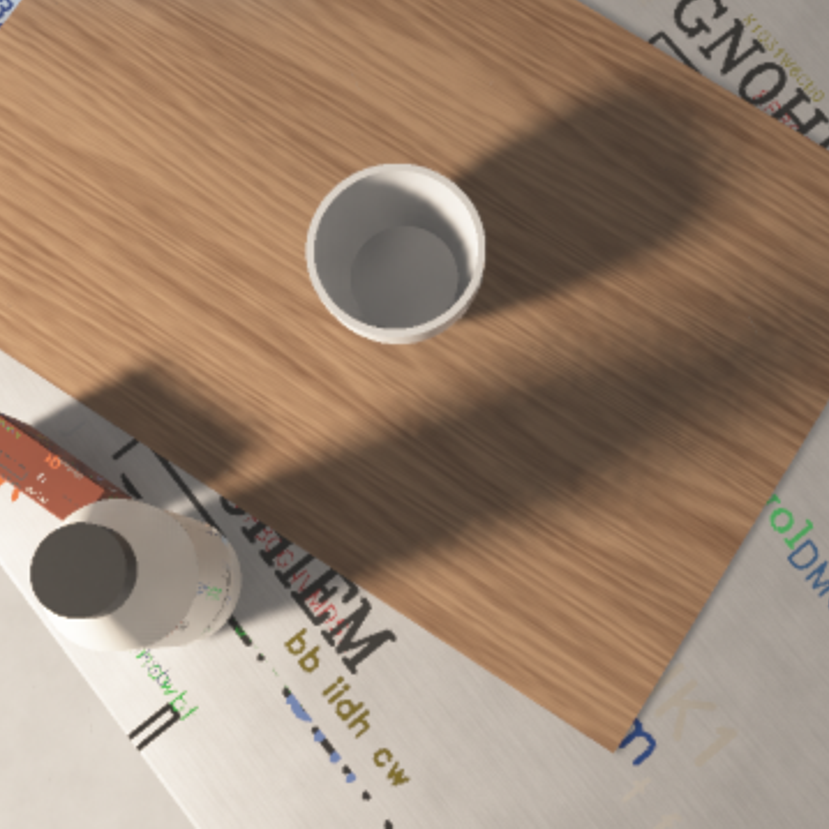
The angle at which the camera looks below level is 80°.
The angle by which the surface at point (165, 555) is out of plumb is 27°.
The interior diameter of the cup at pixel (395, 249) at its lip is 6.3 cm.
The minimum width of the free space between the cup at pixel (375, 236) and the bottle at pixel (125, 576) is 9.4 cm.
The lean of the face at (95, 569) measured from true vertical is 90°.
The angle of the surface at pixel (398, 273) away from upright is 90°.
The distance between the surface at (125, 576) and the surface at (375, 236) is 19.7 cm.
